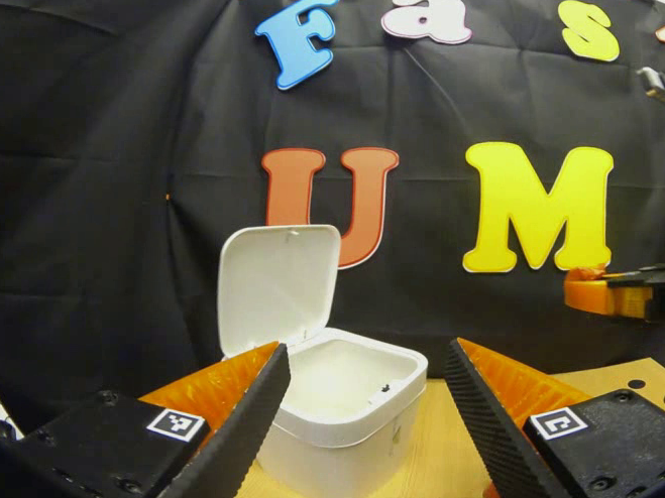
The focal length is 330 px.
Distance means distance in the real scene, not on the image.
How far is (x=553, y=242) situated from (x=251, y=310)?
1.854 feet

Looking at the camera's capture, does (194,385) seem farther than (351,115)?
No

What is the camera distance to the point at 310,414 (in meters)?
0.258

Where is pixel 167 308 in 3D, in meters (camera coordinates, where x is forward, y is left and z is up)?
(0.765, 0.440, -0.188)

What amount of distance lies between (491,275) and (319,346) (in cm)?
37.5

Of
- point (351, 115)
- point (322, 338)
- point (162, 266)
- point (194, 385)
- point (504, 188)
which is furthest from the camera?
point (162, 266)

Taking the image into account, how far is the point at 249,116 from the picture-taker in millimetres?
716

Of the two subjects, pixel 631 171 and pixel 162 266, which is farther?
pixel 162 266

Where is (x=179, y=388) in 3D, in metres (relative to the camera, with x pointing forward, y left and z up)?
(0.101, 0.059, -0.060)

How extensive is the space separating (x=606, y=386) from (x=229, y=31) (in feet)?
4.897

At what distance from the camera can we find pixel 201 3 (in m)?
0.666

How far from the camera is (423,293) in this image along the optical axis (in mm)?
627

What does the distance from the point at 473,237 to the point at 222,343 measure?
49.1 cm

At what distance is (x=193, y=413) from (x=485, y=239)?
1.978 ft

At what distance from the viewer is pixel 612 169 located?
0.474 metres

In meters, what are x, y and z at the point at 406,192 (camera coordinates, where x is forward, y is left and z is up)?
(0.614, -0.145, 0.127)

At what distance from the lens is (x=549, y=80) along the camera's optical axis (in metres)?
0.502

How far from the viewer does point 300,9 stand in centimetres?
66.2

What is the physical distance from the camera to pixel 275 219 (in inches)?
27.70

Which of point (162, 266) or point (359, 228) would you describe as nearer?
point (359, 228)

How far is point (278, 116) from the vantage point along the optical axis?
2.285 feet

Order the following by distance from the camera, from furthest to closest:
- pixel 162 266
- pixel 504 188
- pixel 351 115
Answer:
pixel 162 266 → pixel 351 115 → pixel 504 188

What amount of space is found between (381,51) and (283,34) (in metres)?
0.298
